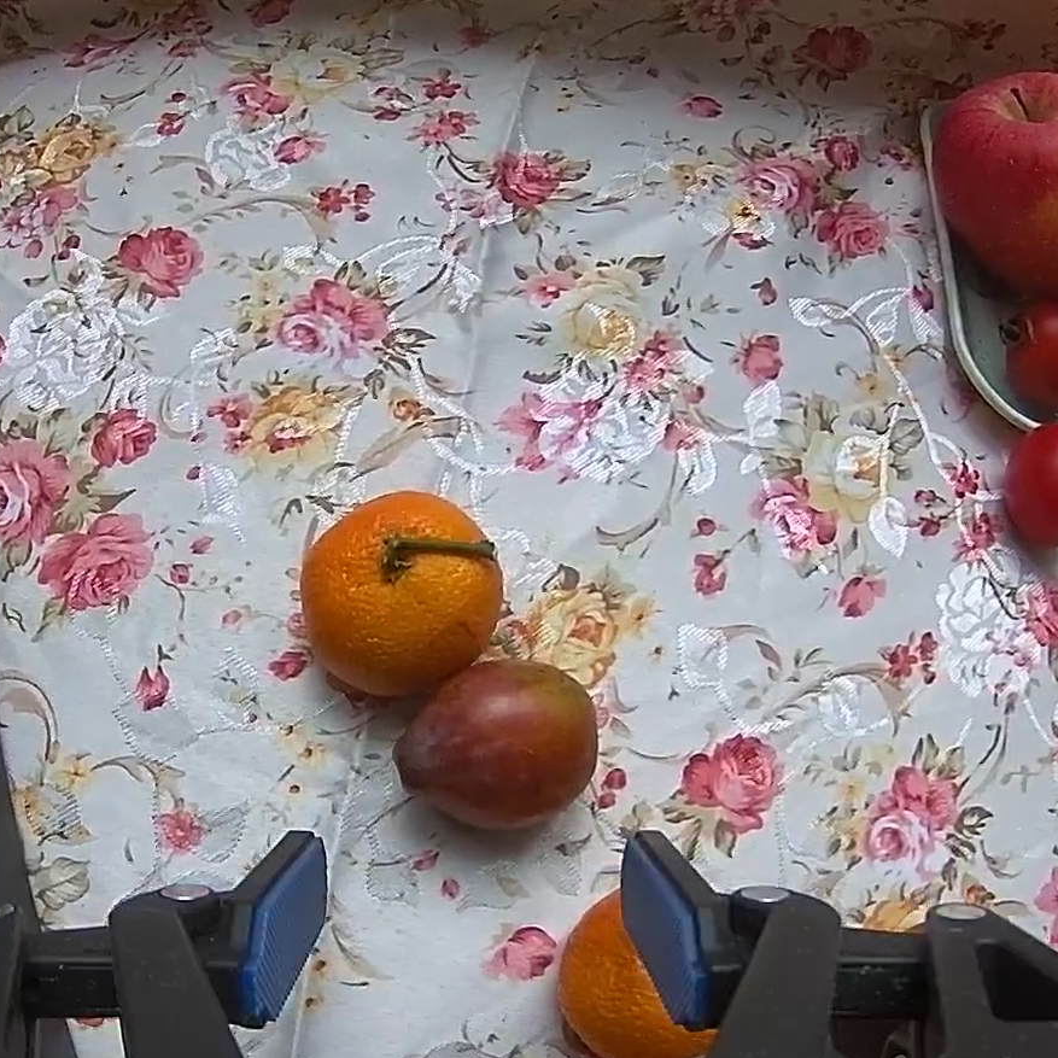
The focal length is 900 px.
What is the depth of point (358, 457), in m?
0.212
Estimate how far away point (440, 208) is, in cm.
23.1
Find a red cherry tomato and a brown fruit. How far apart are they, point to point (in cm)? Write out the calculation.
Red cherry tomato: at (1056, 473), depth ≈ 20.6 cm
Brown fruit: at (500, 746), depth ≈ 17.2 cm
Difference in the image plane ≈ 16.6 cm
Depth difference = 20.6 − 17.2 = 3.4 cm
Straight-line distance = √(difference in the image plane² + depth difference²) = √(16.6² + 3.4²) = 16.9 cm
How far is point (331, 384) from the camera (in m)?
0.216
